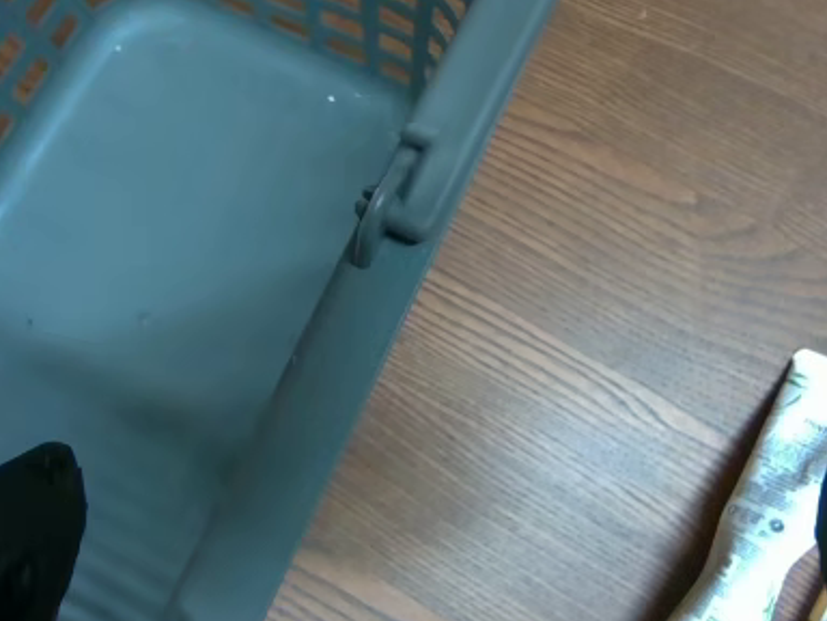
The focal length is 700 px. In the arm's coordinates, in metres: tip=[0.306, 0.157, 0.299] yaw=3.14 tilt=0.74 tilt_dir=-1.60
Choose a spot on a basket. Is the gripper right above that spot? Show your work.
Basket: pixel (134, 63)
Going straight down, the gripper lands at: (425, 454)
Error right in the image ≈ -0.179 m
Error up in the image ≈ 0.225 m
Image right, in the arm's axes = (cos(yaw), sin(yaw)) = (cos(3.14), sin(3.14)) = (-1.000, 0.002)
Image up, in the arm's axes = (-sin(yaw), cos(yaw)) = (-0.002, -1.000)
Move = error right × image right + error up × image up = -0.179 × (-1.000, 0.002) + 0.225 × (-0.002, -1.000) = (0.179, -0.225) m
New position = tip + move = (0.306, 0.157) + (0.179, -0.225) = (0.485, -0.068) m
Distance to move = √(0.179² + (-0.225)²) = 0.288 m
Lined up (within 0.02 m)? 0.288 ≥ 0.02, so no
